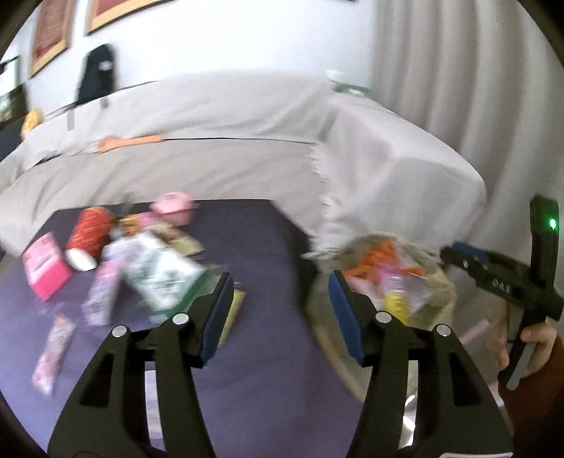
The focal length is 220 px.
How far is the purple table near (264, 352) to the crumpled colourful wrappers near (155, 271)?
about 137 millimeters
Depth to the crumpled colourful wrappers near (155, 271), please.
about 193 millimeters
How far back from the lens is the purple table near (264, 352)?
about 187 millimeters
